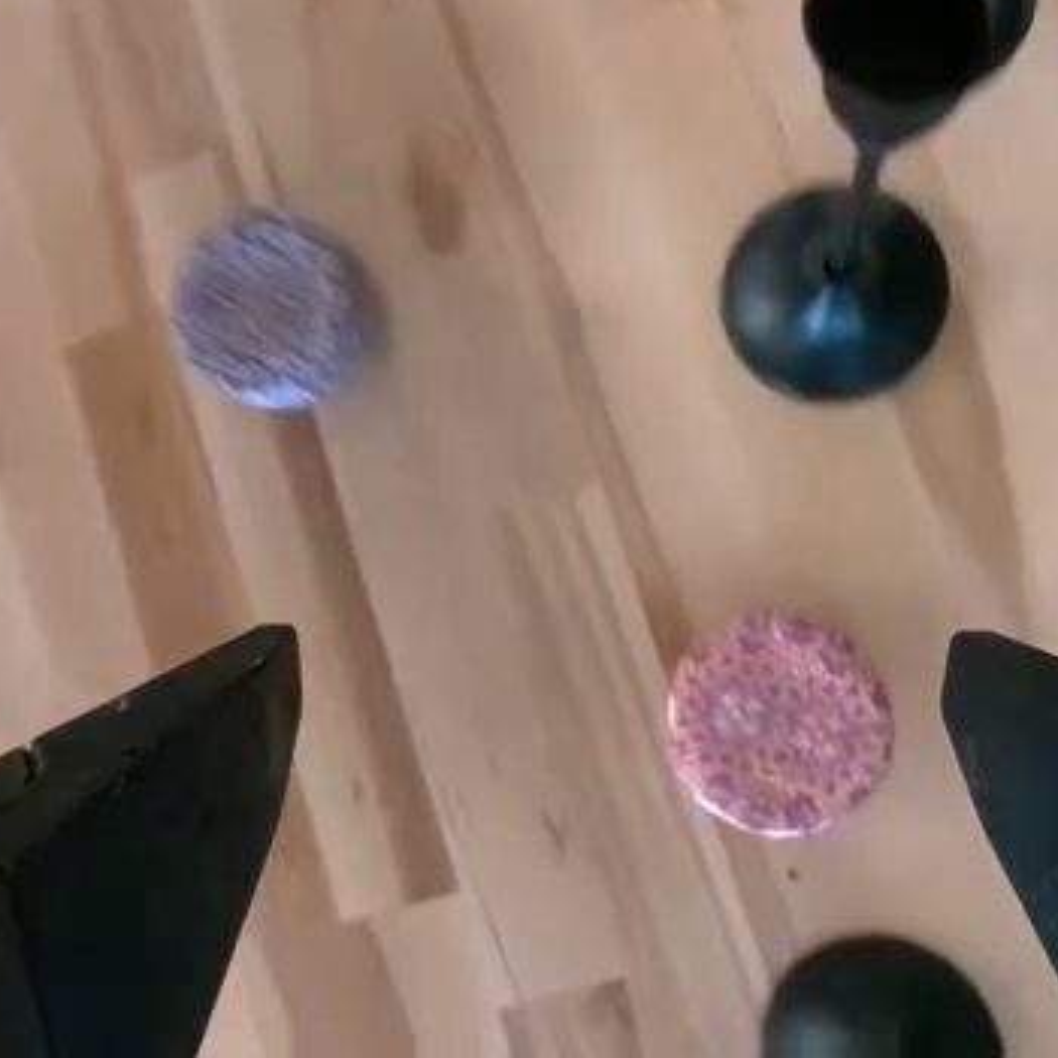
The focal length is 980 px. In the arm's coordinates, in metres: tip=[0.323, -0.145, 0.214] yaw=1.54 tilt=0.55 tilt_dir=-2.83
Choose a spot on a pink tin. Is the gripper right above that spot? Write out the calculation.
Pink tin: pixel (778, 720)
Going straight down, the gripper lands at: (703, 688)
Error right in the image ≈ 0.019 m
Error up in the image ≈ -0.009 m
Image right, in the arm's axes = (cos(yaw), sin(yaw)) = (cos(1.54), sin(1.54)) = (0.031, 1.000)
Image up, in the arm's axes = (-sin(yaw), cos(yaw)) = (-1.000, 0.031)
Move = error right × image right + error up × image up = 0.019 × (0.031, 1.000) + (-0.009) × (-1.000, 0.031) = (0.010, 0.019) m
Goal = tip + move = (0.323, -0.145) + (0.010, 0.019) = (0.333, -0.126) m
Length of the move = √(0.010² + 0.019²) = 0.021 m
Lined up (within 0.02 m)? 0.021 ≥ 0.02, so no
